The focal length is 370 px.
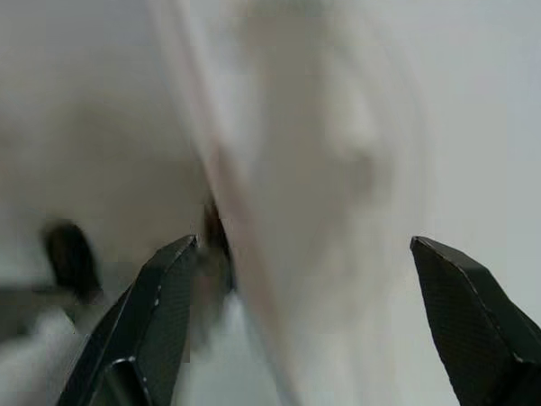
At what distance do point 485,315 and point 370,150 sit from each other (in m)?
0.114

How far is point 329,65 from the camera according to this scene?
17.5 cm

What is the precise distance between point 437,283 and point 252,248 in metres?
0.102

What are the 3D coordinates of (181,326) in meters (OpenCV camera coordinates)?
(-0.022, 0.030, 0.090)

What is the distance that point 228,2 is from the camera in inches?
6.76

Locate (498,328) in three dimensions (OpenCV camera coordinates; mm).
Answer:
(44, 24, 70)

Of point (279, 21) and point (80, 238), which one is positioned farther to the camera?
point (80, 238)

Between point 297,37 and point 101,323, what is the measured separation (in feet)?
0.493

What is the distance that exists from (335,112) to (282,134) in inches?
1.10

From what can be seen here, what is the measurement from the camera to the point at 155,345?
0.241 feet

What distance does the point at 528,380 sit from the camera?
0.065 m

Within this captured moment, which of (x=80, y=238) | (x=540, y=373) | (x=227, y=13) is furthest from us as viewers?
(x=80, y=238)

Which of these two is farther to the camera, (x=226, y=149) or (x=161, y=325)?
(x=226, y=149)

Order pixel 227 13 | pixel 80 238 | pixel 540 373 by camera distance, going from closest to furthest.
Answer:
pixel 540 373 < pixel 227 13 < pixel 80 238

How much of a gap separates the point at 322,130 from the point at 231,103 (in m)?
0.045

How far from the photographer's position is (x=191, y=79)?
176 millimetres

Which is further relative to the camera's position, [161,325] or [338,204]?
[338,204]

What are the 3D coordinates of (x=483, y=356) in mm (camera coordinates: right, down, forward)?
(43, 31, 74)

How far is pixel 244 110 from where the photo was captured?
174 millimetres

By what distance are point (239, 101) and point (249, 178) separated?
0.037m

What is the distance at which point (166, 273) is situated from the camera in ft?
0.277

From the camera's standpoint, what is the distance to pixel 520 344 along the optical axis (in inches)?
2.64

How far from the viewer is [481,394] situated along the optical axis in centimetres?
7.5
